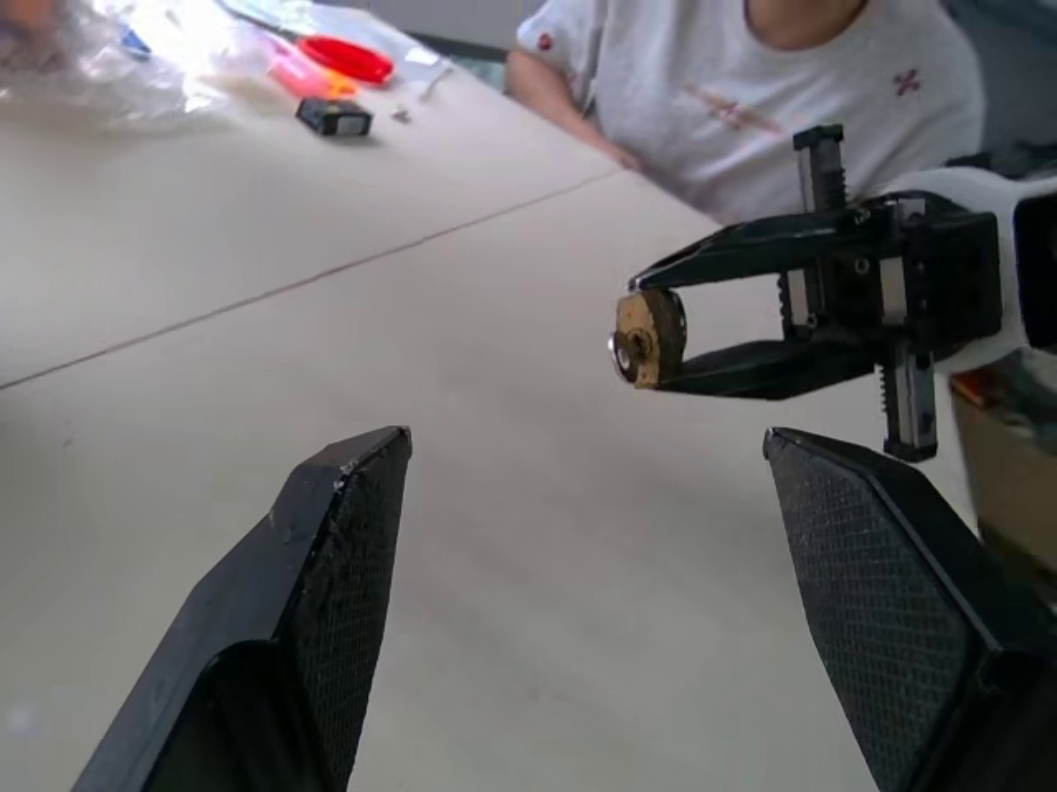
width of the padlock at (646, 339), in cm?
2.1 centimeters
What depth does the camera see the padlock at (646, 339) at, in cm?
17.7 centimeters
